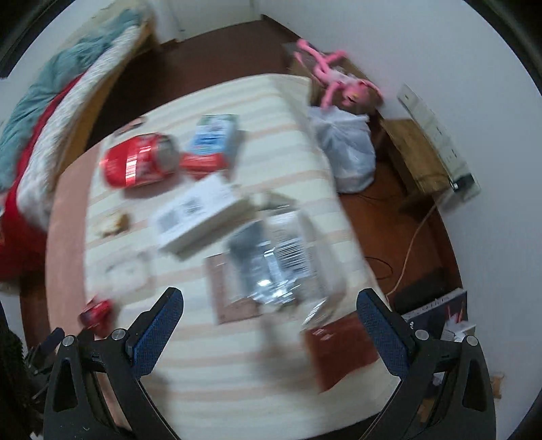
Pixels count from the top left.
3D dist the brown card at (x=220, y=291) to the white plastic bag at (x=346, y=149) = 64.0 cm
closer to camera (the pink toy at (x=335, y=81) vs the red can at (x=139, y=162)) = The red can
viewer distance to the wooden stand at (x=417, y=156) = 49.6 cm
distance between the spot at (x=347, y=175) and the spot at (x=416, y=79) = 45.9 cm
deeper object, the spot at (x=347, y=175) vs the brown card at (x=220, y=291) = The spot at (x=347, y=175)
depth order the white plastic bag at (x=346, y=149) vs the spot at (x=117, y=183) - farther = The white plastic bag at (x=346, y=149)
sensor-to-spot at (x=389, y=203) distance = 67.5 cm
